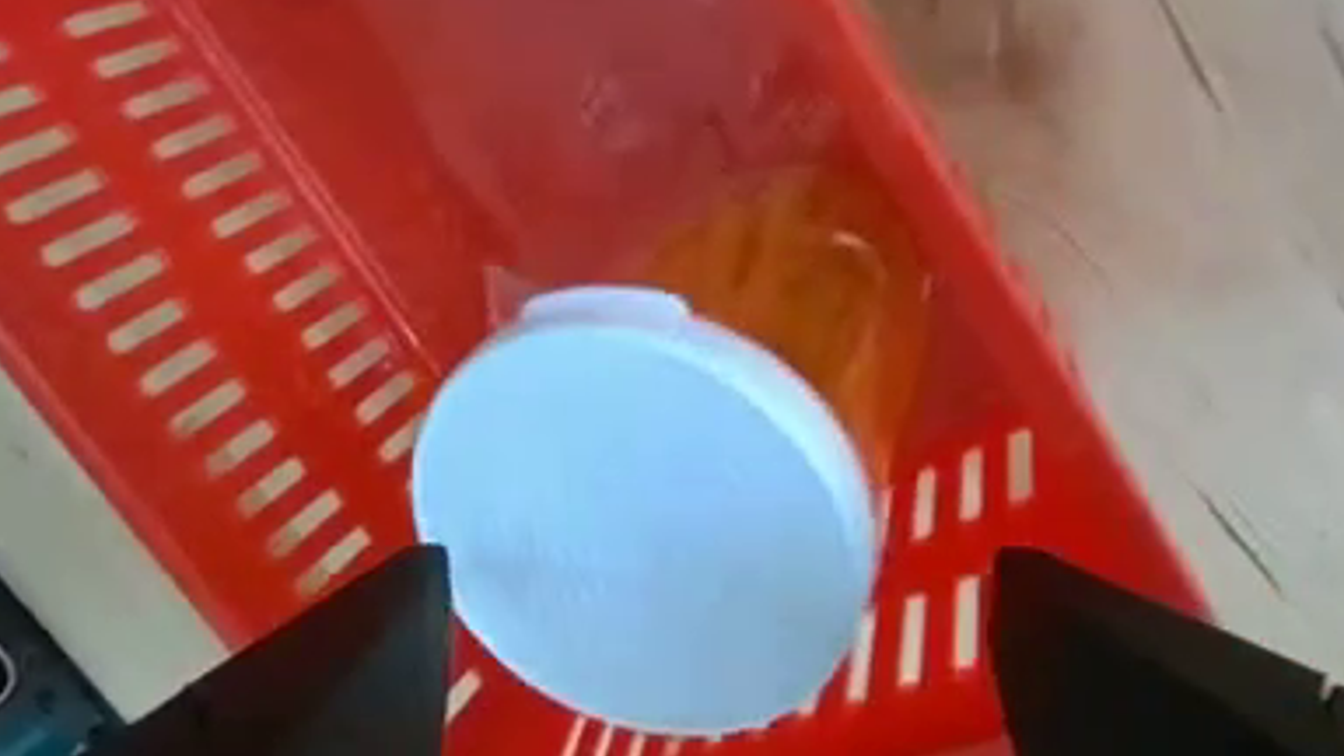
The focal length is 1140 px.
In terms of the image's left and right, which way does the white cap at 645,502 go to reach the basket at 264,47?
left

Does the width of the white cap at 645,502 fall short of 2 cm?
nope

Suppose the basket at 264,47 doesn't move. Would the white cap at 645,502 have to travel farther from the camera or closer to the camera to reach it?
farther

